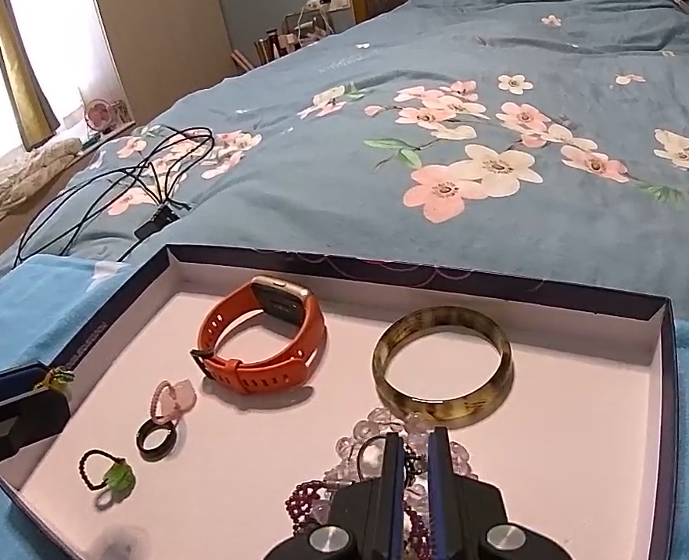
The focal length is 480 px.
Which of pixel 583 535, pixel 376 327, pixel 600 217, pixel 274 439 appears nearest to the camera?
pixel 583 535

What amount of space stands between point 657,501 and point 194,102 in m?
1.323

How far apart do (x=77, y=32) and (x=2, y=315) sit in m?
2.420

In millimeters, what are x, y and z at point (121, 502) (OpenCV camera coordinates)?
(-108, 99, 190)

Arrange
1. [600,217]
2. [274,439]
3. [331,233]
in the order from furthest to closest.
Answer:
[331,233] → [600,217] → [274,439]

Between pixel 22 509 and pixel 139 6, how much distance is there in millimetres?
2659

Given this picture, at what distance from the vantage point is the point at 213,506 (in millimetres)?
180

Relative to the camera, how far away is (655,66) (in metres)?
0.837

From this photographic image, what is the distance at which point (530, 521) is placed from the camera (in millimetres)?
143

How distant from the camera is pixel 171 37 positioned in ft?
7.625

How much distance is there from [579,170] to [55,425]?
50.9 centimetres

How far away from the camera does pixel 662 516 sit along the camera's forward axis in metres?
0.109

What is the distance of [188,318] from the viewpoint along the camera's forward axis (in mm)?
288

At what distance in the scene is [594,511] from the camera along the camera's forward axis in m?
0.138

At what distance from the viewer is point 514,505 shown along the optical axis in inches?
5.89

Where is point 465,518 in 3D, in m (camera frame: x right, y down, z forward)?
(0.022, 0.045, 0.081)

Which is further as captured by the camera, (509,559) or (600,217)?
(600,217)

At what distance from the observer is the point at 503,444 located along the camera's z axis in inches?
6.74

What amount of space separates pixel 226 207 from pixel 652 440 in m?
0.481

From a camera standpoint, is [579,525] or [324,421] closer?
[579,525]

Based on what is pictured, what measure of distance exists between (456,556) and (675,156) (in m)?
0.671

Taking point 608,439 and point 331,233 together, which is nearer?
point 608,439

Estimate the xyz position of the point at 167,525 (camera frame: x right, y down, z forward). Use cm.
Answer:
(-7.9, 10.1, 17.6)
